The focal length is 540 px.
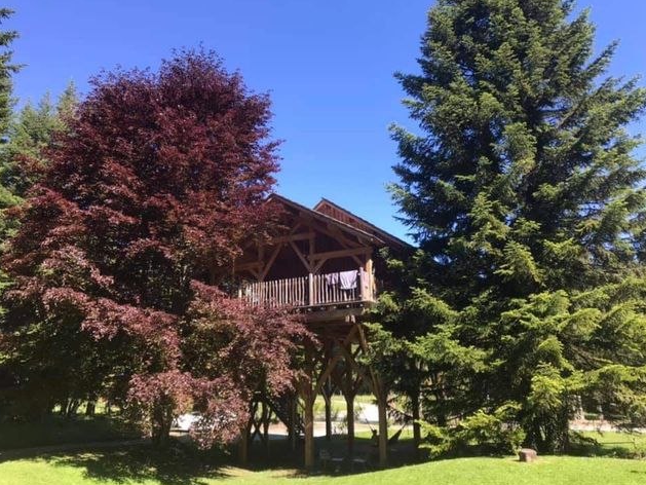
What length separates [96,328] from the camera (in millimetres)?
14278

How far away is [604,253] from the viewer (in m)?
14.6

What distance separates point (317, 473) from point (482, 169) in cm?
1016

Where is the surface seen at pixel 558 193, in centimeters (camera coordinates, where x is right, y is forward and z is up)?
(633, 1458, 131)

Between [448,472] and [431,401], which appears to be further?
[431,401]

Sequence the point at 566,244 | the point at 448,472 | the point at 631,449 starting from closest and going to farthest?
the point at 448,472 → the point at 566,244 → the point at 631,449

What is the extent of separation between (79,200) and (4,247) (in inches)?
137

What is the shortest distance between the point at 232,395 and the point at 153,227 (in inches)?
198

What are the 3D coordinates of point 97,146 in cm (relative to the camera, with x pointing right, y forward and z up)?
(-647, 1556, 275)

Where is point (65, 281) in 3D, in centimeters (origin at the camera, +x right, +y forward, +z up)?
(-679, 1431, -101)

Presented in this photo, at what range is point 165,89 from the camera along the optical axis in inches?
669

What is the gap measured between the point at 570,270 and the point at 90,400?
16454 mm

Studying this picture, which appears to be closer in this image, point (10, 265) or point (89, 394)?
point (10, 265)

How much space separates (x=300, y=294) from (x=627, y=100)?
1097cm

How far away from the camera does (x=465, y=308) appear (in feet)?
46.2

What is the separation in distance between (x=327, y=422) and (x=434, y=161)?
14.5m

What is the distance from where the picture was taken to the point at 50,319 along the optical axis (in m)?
15.8

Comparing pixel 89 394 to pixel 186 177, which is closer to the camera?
pixel 186 177

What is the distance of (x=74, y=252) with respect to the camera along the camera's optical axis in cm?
1383

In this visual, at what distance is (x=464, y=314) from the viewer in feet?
46.0

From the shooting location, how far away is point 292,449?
22475mm

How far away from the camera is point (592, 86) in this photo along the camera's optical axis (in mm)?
16384

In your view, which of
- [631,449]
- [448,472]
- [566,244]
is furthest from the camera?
[631,449]
